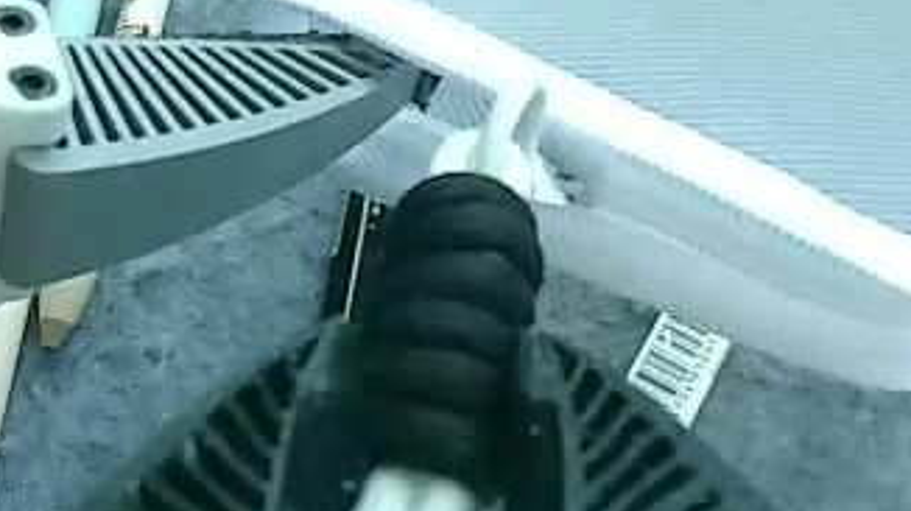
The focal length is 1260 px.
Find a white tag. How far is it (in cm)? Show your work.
Pixel: (677, 358)
Edges: (639, 349), (711, 385)
Apparent size = √((711 − 639)² + (385 − 349)²) = 80 px
Physical size ≈ 1.6 cm
Depth = focal length × physical size / apparent size = 1260 × 1.6 / 80 = 25.2 cm
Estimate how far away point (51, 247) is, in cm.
14.8
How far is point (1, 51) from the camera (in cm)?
14.2
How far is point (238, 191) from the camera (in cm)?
16.3
